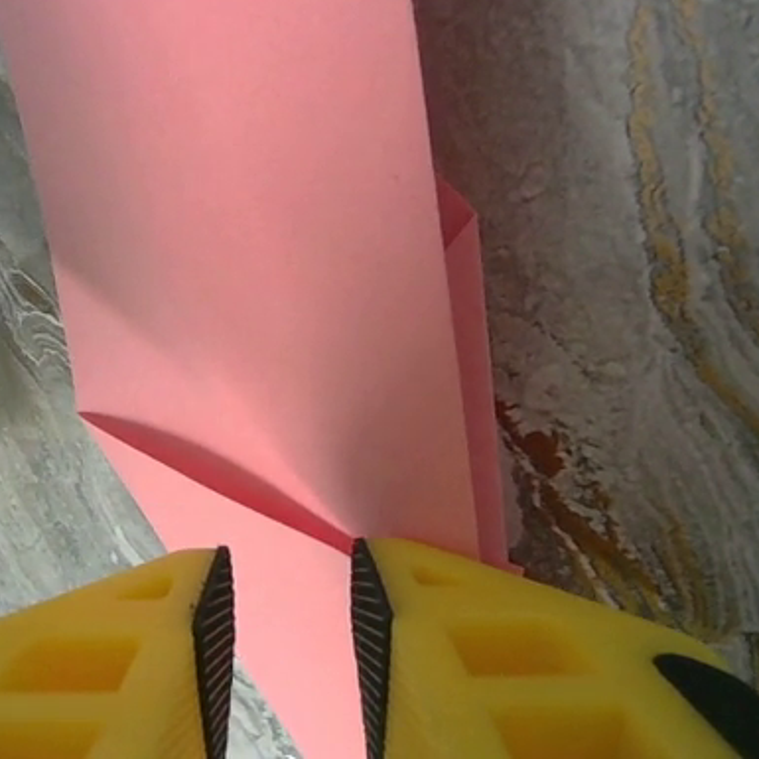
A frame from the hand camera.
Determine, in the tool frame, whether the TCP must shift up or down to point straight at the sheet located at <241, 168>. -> You'd move up.
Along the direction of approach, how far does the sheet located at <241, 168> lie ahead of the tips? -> 3.3 cm in the pointing direction.
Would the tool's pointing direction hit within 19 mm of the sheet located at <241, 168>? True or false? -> false
